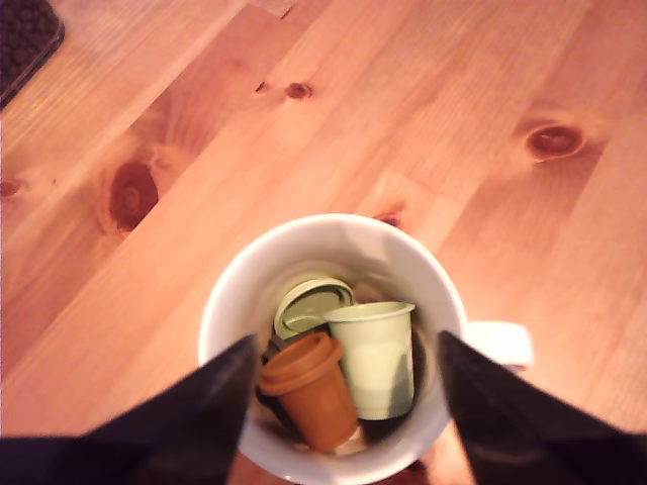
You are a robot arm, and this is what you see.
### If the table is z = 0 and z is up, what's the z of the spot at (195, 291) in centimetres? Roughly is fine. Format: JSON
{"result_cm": 0}

